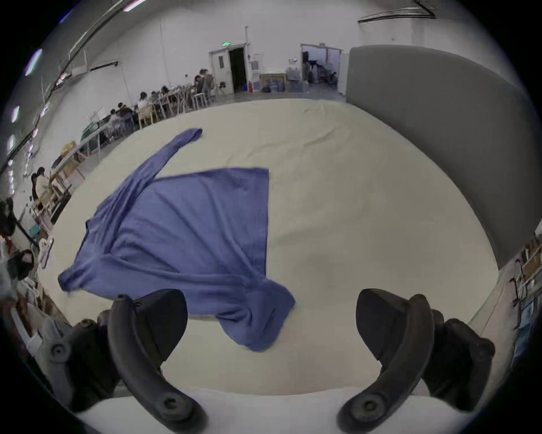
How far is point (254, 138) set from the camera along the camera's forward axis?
1.552 feet

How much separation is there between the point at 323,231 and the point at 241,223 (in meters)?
0.131

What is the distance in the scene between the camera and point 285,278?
200mm

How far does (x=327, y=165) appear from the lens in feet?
1.166

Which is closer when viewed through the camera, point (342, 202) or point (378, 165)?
point (342, 202)

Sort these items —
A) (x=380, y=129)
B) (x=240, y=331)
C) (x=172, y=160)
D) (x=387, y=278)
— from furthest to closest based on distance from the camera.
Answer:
(x=380, y=129) > (x=172, y=160) > (x=387, y=278) > (x=240, y=331)

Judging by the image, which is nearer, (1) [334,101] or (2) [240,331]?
(2) [240,331]

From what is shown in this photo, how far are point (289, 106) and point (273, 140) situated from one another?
1.803ft

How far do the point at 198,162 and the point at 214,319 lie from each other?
38.9 centimetres

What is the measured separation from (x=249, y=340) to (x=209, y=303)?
0.228 feet

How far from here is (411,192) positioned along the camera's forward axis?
0.292 m

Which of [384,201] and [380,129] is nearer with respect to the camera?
[384,201]

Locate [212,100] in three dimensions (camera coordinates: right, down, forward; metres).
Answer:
(-2.034, -4.078, 4.427)

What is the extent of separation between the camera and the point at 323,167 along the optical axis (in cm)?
35.3

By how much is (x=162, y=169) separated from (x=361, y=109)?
1190 mm

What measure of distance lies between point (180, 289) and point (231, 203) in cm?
16.8

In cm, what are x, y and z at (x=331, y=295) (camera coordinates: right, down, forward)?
(7.7, 10.0, 18.1)

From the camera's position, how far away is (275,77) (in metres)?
4.522

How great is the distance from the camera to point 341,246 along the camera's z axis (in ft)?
0.732

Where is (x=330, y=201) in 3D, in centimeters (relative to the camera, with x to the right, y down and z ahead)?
(11.0, -2.9, 28.2)

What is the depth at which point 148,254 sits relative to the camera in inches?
8.56

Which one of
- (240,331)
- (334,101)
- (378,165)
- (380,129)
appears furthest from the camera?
(334,101)

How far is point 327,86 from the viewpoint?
5.671m
